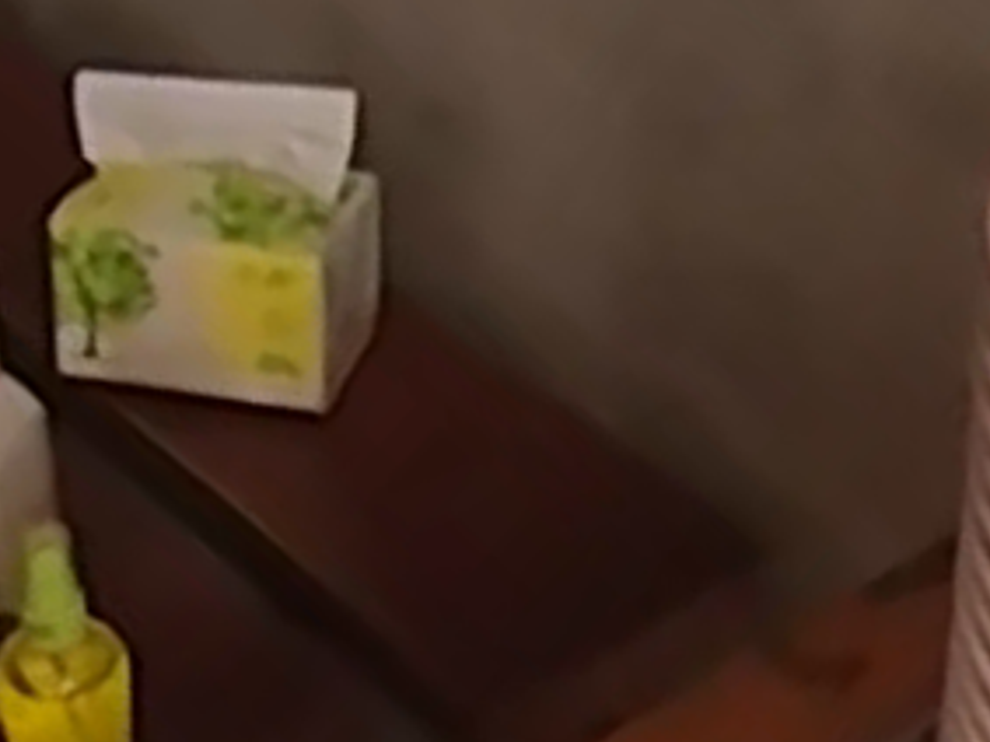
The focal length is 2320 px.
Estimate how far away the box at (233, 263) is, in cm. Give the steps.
Endpoints: (212, 78), (212, 398)
Actual span ≈ 14.5 cm
Span in the image = 398 - 78 = 320 px
Distance from the camera = focal length · actual span / span in the image = 2320 · 14.5 / 320 = 105.1 cm
